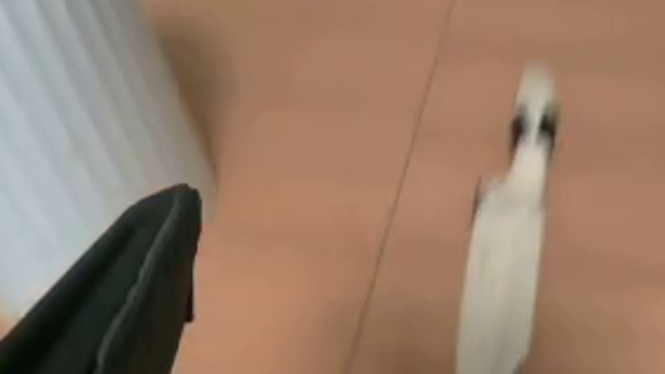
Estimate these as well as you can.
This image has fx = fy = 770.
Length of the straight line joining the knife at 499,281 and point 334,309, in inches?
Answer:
3.8 inches
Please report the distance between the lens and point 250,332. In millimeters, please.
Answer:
447 millimeters
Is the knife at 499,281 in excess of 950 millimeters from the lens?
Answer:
no
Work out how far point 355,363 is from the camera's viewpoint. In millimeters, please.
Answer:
422 millimeters
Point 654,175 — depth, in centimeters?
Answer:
48.5 centimeters
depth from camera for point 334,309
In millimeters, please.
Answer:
450 millimeters
